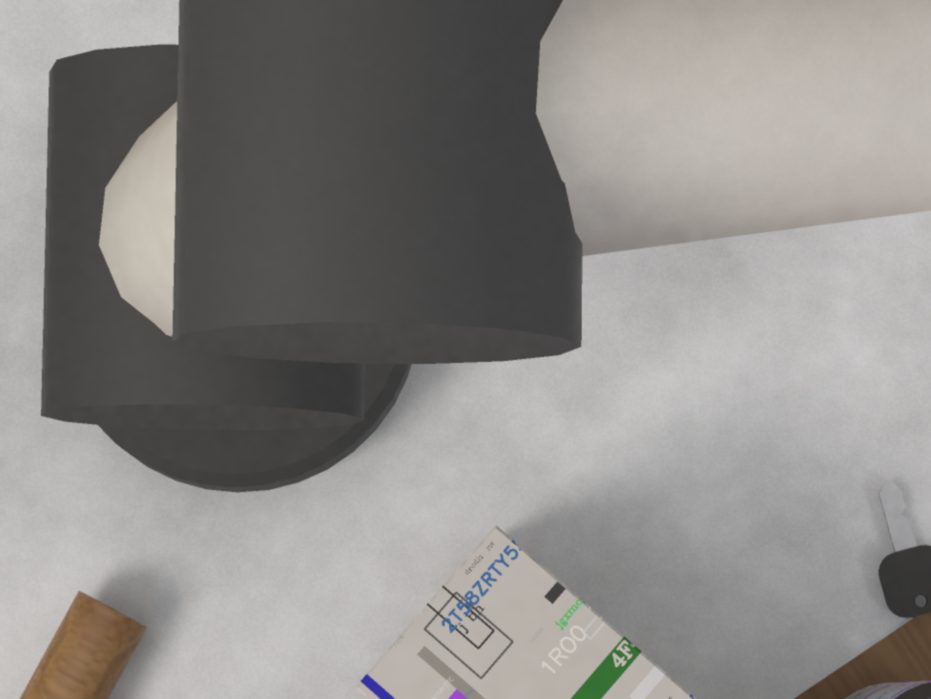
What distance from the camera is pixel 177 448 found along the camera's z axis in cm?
111.0

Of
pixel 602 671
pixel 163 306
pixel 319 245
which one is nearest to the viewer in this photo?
pixel 319 245

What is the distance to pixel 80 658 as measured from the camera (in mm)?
1113

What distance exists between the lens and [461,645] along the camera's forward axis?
1046mm

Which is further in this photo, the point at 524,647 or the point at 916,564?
the point at 916,564

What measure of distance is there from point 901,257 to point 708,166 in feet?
1.331

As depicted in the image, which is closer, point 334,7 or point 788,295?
point 334,7

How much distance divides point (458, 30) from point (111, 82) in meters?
0.229

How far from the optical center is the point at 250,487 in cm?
112.2

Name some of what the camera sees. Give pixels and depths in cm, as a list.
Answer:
- key [905,561]: 114.0 cm

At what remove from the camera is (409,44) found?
73.0 centimetres

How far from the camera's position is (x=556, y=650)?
1046 mm

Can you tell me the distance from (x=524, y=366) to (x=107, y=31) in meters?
0.175

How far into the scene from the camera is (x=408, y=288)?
0.725 meters

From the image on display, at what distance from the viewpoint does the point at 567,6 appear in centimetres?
75.3

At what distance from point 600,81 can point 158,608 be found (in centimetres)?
43.5

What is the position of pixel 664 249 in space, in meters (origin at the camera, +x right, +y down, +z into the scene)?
(0.065, -0.033, 1.153)

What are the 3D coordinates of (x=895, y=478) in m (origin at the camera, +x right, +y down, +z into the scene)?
(0.139, 0.042, 1.146)
